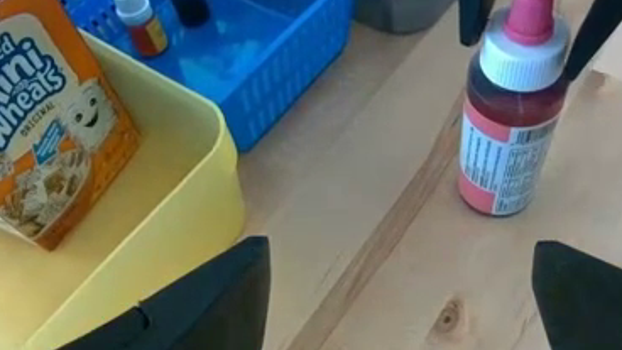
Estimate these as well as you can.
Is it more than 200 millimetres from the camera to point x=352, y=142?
yep

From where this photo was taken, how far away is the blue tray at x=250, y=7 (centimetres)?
approx. 33.7 centimetres

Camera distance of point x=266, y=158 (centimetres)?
approx. 27.7 centimetres

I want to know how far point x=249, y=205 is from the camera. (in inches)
approx. 10.4 inches

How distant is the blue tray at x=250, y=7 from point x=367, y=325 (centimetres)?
approx. 20.8 centimetres

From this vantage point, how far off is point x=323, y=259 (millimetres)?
approx. 243 millimetres

